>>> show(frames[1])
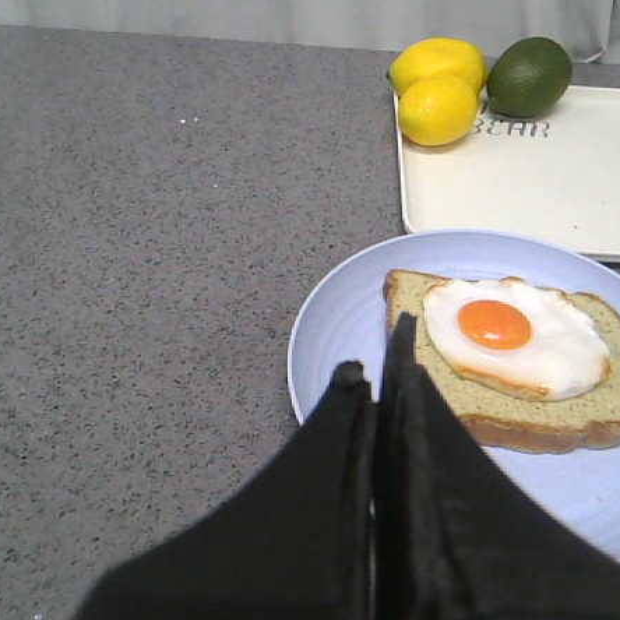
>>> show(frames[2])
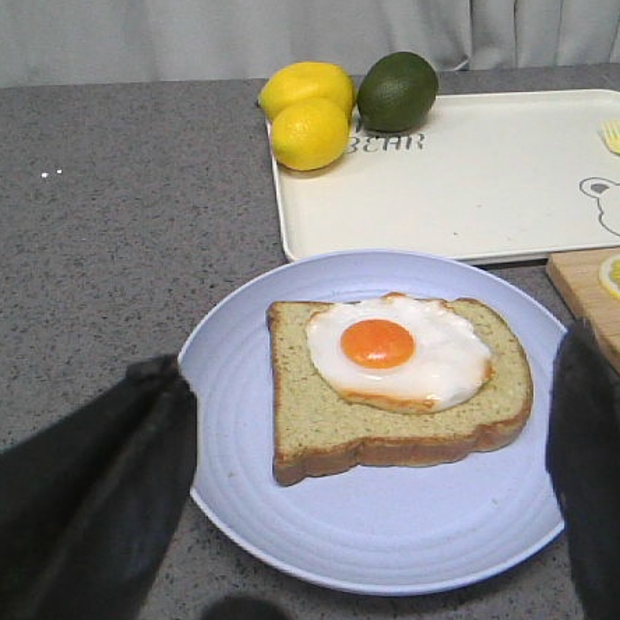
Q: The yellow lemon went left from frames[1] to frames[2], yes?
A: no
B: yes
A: B
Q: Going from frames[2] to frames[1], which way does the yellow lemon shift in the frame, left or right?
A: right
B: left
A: A
